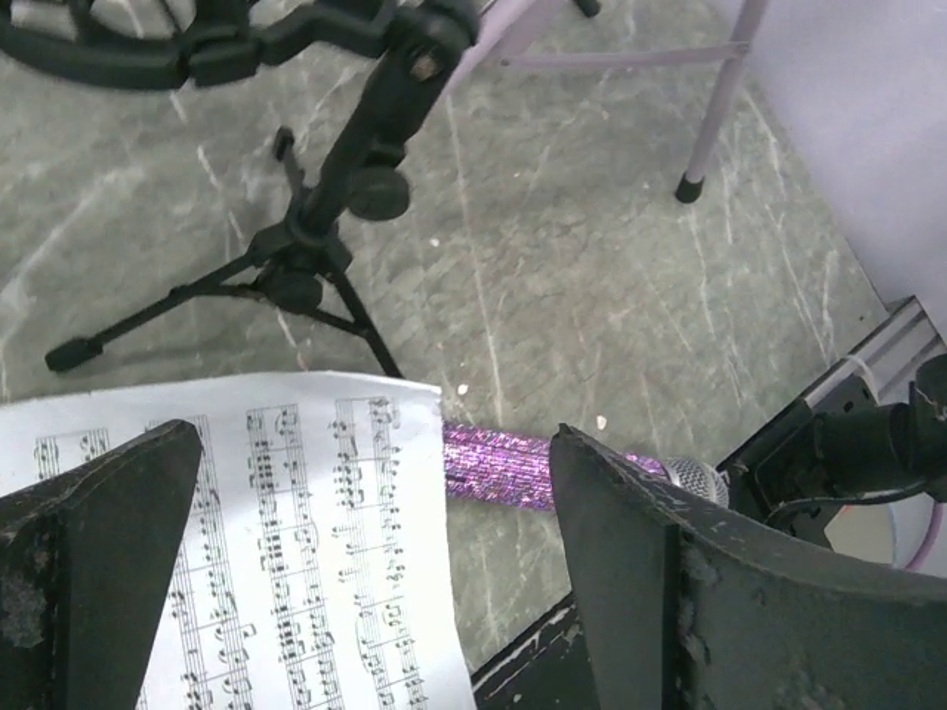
If you push the purple glitter microphone at column 496, row 462 sideways from its left side, as seen from the camera, does it move toward the gripper or away from the gripper?

Away from the gripper

Would a rightward swipe starting at the loose white sheet-music page at column 274, row 548, as seen by the camera, head toward the purple glitter microphone at column 496, row 462?

Yes

Is the pixel column number of the loose white sheet-music page at column 274, row 548 lower than that of the image's centre column?

Yes

